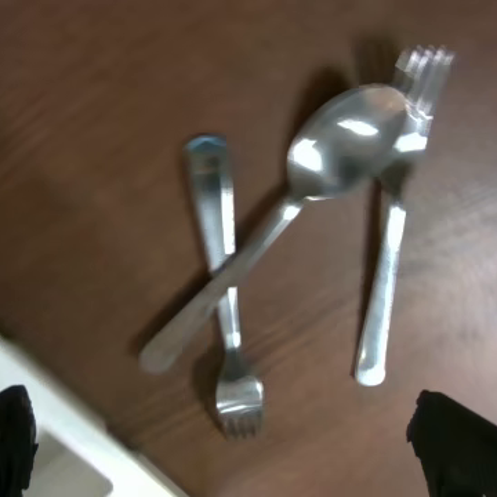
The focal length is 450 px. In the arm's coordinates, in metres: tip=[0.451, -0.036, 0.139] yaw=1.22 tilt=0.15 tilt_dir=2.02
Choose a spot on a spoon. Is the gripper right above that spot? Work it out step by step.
Spoon: pixel (344, 140)
Going straight down, the gripper lands at: (194, 225)
Error right in the image ≈ 0.073 m
Error up in the image ≈ 0.045 m
Image right, in the arm's axes = (cos(yaw), sin(yaw)) = (cos(1.22), sin(1.22)) = (0.344, 0.939)
Image up, in the arm's axes = (-sin(yaw), cos(yaw)) = (-0.939, 0.344)
Move = error right * image right + error up * image up = 0.073 * (0.344, 0.939) + 0.045 * (-0.939, 0.344) = (-0.017, 0.084) m
Goal = tip + move = (0.451, -0.036) + (-0.017, 0.084) = (0.434, 0.048) m
Length of the move = sqrt((-0.017)^2 + 0.084^2) = 0.086 m
Lined up (within 0.02 m)? 0.086 >= 0.02, so no
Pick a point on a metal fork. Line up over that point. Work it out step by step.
Metal fork: pixel (240, 385)
Going straight down, the gripper lands at: (194, 225)
Error right in the image ≈ 0.025 m
Error up in the image ≈ -0.095 m
Image right, in the arm's axes = (cos(yaw), sin(yaw)) = (cos(1.22), sin(1.22)) = (0.344, 0.939)
Image up, in the arm's axes = (-sin(yaw), cos(yaw)) = (-0.939, 0.344)
Move = error right * image right + error up * image up = 0.025 * (0.344, 0.939) + (-0.095) * (-0.939, 0.344) = (0.098, -0.009) m
Goal = tip + move = (0.451, -0.036) + (0.098, -0.009) = (0.549, -0.045) m
Length of the move = sqrt(0.098^2 + (-0.009)^2) = 0.098 m
Lined up already (within 0.02 m)? 0.098 >= 0.02, so no
